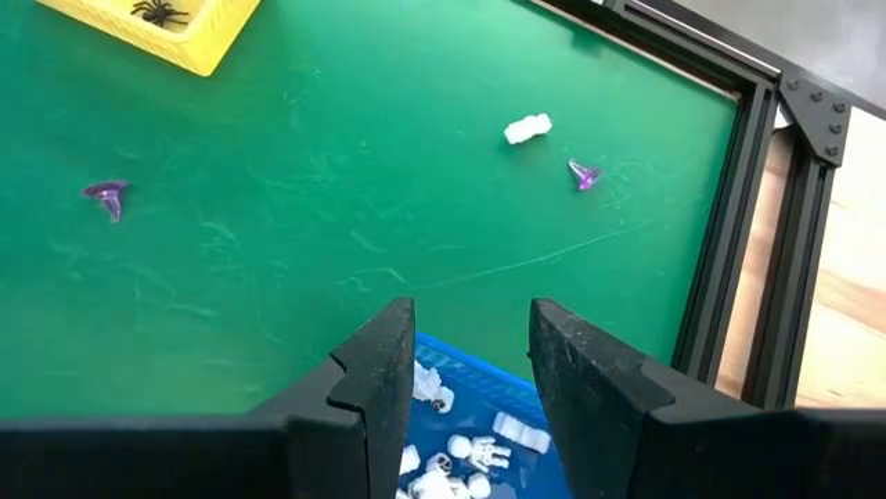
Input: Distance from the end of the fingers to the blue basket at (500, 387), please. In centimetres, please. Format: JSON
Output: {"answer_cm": 13.4}
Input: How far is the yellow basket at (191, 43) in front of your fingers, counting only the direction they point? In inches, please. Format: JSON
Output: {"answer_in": 6.9}
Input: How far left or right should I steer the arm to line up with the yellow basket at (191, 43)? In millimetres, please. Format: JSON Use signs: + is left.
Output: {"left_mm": 150}
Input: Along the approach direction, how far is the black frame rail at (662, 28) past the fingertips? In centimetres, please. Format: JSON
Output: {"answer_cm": 27.6}
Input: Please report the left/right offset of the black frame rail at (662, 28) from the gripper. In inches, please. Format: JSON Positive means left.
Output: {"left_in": -6.0}
